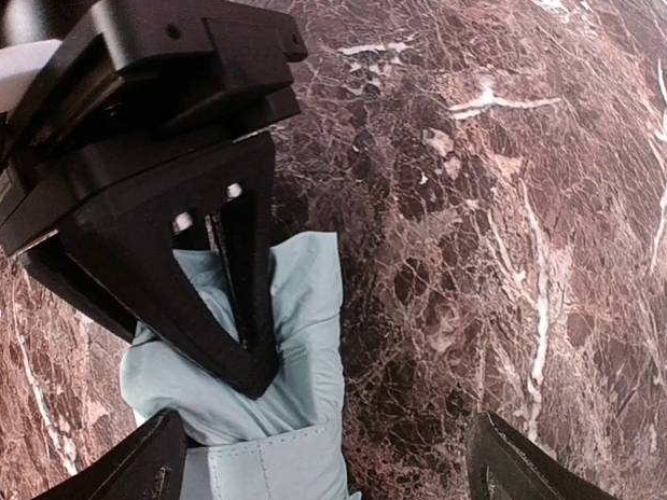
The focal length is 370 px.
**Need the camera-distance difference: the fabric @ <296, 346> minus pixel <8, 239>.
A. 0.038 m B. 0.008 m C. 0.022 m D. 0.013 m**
A. 0.038 m

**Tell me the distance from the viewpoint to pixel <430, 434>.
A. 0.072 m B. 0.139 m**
B. 0.139 m

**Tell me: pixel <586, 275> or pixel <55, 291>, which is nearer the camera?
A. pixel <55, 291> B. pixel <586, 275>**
A. pixel <55, 291>

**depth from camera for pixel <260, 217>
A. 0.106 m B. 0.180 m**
A. 0.106 m

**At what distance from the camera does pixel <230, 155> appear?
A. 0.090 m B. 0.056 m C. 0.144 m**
A. 0.090 m

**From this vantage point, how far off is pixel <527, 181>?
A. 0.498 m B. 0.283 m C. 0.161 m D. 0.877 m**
C. 0.161 m

